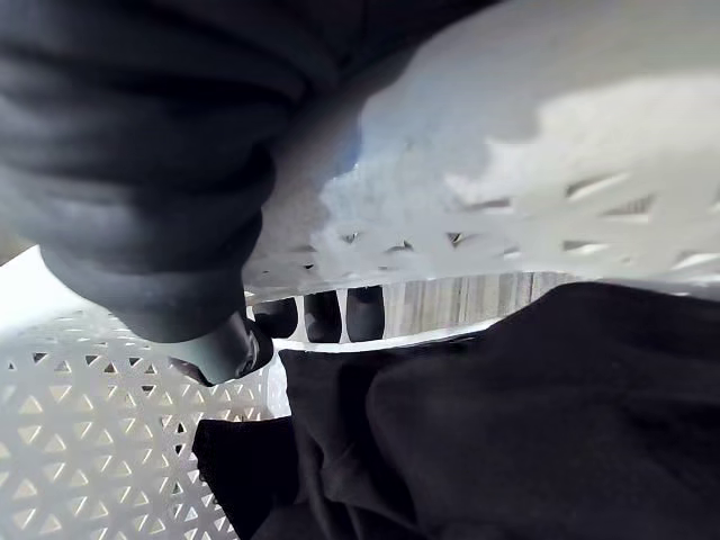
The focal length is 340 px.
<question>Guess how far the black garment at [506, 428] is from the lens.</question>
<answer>102 millimeters</answer>
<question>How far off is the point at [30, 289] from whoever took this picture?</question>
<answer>94 millimeters</answer>
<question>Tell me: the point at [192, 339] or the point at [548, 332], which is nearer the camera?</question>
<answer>the point at [192, 339]</answer>
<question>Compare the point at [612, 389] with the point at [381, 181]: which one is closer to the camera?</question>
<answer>the point at [381, 181]</answer>
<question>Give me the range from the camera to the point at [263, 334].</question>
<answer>120 millimeters</answer>
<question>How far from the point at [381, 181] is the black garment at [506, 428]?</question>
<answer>85 millimeters</answer>
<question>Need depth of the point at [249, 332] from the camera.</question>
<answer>94 millimeters</answer>
